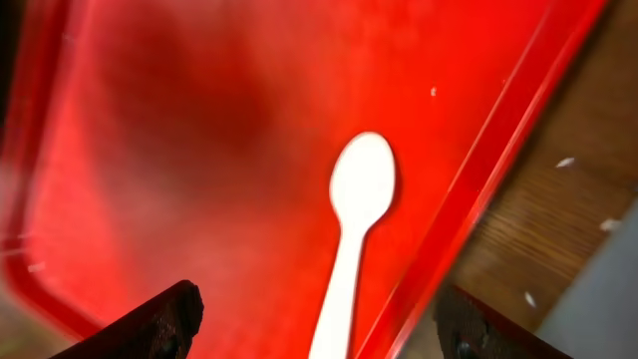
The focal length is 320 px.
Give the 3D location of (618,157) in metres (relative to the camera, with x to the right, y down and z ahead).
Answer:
(0.142, -0.010, 0.150)

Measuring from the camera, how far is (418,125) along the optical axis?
0.555ft

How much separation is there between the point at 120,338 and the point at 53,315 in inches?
10.41

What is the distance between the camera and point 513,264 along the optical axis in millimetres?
168

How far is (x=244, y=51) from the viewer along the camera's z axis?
0.188 metres

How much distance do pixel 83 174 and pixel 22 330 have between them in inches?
6.38

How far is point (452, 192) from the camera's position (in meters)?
0.168

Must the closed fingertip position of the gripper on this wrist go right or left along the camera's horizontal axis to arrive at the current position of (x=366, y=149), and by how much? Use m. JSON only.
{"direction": "right", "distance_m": 0.027}

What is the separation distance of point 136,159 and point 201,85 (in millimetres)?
71

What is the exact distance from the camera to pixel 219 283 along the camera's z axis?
0.699ft

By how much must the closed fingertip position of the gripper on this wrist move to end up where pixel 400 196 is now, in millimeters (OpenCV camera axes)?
(46, -25, 81)

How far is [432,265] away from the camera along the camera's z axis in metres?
0.169

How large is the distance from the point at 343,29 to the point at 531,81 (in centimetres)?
9.5

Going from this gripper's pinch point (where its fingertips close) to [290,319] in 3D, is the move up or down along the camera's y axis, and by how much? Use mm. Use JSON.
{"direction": "down", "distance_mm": 54}

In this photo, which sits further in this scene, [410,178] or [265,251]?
[265,251]

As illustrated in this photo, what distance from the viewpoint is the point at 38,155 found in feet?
0.788

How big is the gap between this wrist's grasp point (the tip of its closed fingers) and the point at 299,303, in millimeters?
114

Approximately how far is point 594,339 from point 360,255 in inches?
4.77

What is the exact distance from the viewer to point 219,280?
0.213m

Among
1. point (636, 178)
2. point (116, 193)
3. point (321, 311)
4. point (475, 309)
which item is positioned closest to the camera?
point (475, 309)

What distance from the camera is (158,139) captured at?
211 mm

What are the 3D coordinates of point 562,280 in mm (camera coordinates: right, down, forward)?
(126, 52, 164)

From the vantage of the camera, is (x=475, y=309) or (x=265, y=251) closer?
(x=475, y=309)

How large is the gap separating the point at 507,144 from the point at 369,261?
0.307 ft

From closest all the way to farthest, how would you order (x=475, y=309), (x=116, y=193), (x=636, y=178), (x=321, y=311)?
1. (x=475, y=309)
2. (x=636, y=178)
3. (x=321, y=311)
4. (x=116, y=193)

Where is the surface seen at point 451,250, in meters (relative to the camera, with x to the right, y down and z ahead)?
(0.067, 0.036, 0.160)

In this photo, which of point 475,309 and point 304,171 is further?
point 304,171
